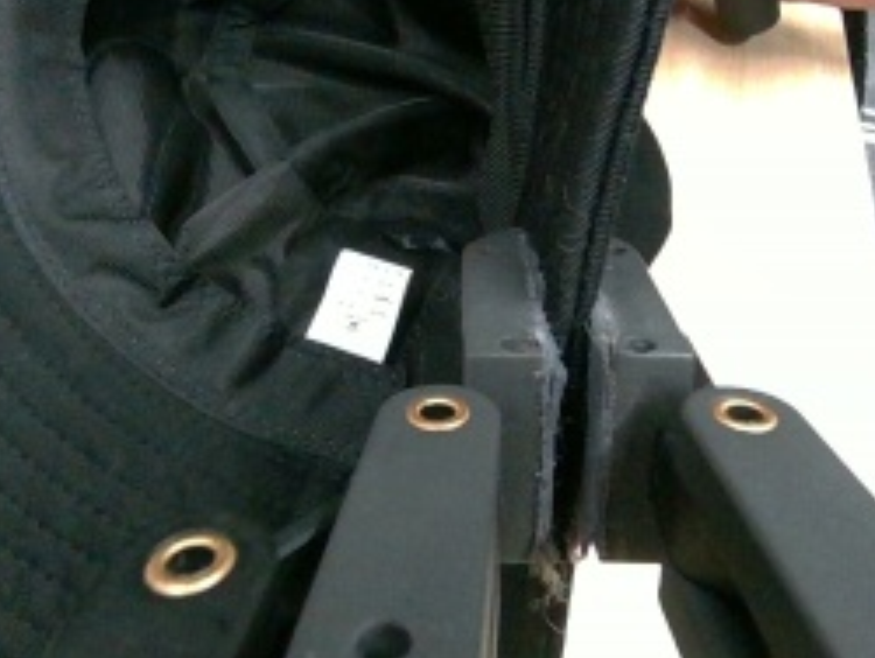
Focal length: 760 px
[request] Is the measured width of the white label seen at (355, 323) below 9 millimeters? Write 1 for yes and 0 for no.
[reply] 0
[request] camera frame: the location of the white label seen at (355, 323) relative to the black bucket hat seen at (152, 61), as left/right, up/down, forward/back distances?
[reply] Right: 70 millimeters, down: 80 millimeters, back: 31 millimeters
